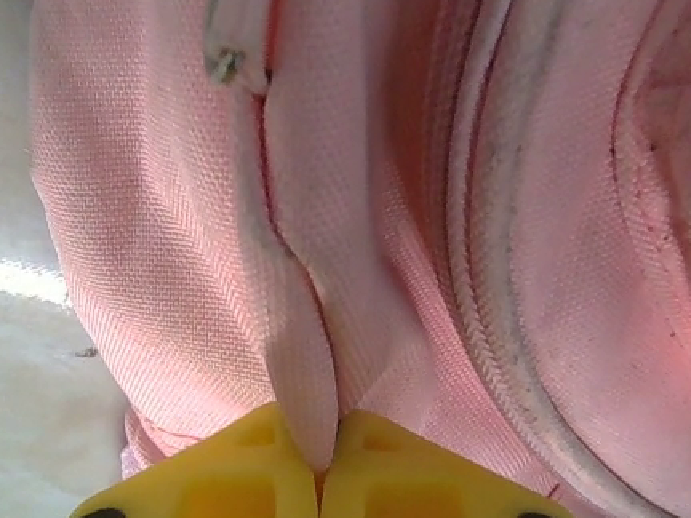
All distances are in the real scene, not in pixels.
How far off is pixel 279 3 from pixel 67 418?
0.16 m

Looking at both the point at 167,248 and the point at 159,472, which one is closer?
the point at 159,472

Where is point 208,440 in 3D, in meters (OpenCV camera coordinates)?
(-0.017, 0.023, 0.080)

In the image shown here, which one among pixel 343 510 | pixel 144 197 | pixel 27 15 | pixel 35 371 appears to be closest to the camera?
pixel 343 510

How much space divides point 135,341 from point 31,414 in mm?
89

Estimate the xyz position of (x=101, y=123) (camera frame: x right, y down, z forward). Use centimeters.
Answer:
(-3.9, -2.2, 9.7)

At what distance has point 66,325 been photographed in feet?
0.55

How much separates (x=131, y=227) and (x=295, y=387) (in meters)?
0.04

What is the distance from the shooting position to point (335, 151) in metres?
0.07

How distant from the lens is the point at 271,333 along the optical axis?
7.8 centimetres

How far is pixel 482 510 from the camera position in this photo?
67 mm

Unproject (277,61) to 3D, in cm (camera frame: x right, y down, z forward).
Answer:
(-0.8, -2.2, 7.0)

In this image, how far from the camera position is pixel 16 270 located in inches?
5.92

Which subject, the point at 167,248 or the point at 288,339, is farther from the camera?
the point at 167,248

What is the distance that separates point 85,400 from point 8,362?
0.03 metres

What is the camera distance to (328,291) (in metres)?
0.08

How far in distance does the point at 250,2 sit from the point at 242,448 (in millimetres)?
53

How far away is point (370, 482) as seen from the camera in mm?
73

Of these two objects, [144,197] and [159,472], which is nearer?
[159,472]

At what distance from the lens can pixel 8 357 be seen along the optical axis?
162 mm

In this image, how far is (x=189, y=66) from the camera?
0.265 ft

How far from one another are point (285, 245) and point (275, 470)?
0.086 ft

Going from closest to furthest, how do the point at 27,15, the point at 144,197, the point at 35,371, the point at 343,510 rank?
1. the point at 343,510
2. the point at 144,197
3. the point at 27,15
4. the point at 35,371
